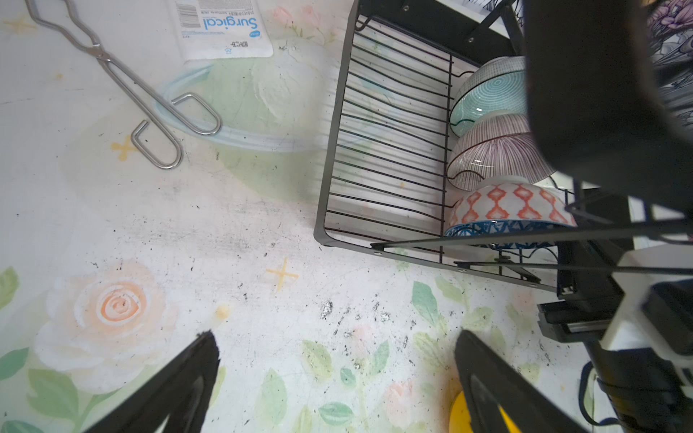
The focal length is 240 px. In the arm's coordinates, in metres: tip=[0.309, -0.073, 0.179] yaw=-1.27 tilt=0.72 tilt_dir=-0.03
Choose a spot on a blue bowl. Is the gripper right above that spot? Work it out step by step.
Blue bowl: at (506, 209)
Where the gripper would land: (291, 297)
Offset right in the picture ≈ 0.175 m
Offset up in the picture ≈ 0.075 m
Picture right, in the arm's axes = (cos(yaw), sin(yaw)) = (cos(-1.27), sin(-1.27)) = (0.296, -0.955)
Picture up, in the arm's axes = (-sin(yaw), cos(yaw)) = (0.955, 0.296)
Move = offset right × picture right + offset up × picture up = 0.175 × (0.296, -0.955) + 0.075 × (0.955, 0.296) = (0.123, -0.145) m
Goal = tip + move = (0.309, -0.073) + (0.123, -0.145) = (0.432, -0.218) m
Length of the move = √(0.123² + (-0.145)²) = 0.190 m
Lined up (within 0.02 m)? 0.190 ≥ 0.02, so no
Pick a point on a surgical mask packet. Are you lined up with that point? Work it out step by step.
Surgical mask packet: at (221, 30)
Where the gripper would land: (291, 297)
Offset right in the picture ≈ -0.089 m
Offset up in the picture ≈ 0.267 m
Picture right, in the arm's axes = (cos(yaw), sin(yaw)) = (cos(-1.27), sin(-1.27)) = (0.296, -0.955)
Picture up, in the arm's axes = (-sin(yaw), cos(yaw)) = (0.955, 0.296)
Move = offset right × picture right + offset up × picture up = -0.089 × (0.296, -0.955) + 0.267 × (0.955, 0.296) = (0.229, 0.164) m
Goal = tip + move = (0.309, -0.073) + (0.229, 0.164) = (0.538, 0.091) m
Length of the move = √(0.229² + 0.164²) = 0.282 m
Lined up (within 0.02 m)? 0.282 ≥ 0.02, so no
